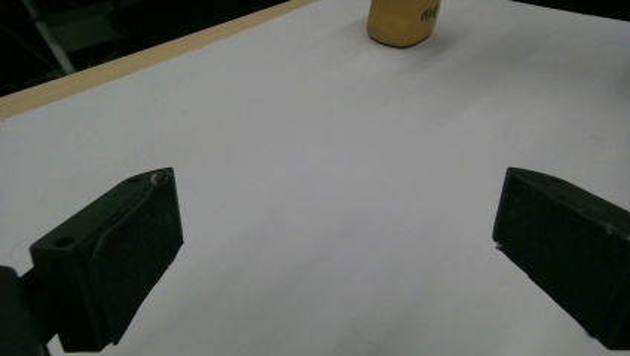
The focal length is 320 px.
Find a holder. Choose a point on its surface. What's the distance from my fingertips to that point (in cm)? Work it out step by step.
Where the fingertips would meet: at (344, 196), depth ≈ 11.2 cm
Holder: at (401, 22), depth ≈ 33.9 cm
Forward = object depth - fingertip depth = 33.9 - 11.2 = 22.7 cm
Right of the fingertips ≈ 8.3 cm
Down from the fingertips ≈ -17.1 cm
Distance = sqrt(forward^2 + right^2 + down^2) = sqrt(22.7^2 + 8.3^2 + (-17.1)^2) = 29.6 cm
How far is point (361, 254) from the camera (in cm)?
17.8
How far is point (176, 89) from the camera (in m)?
0.309
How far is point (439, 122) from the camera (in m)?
0.263
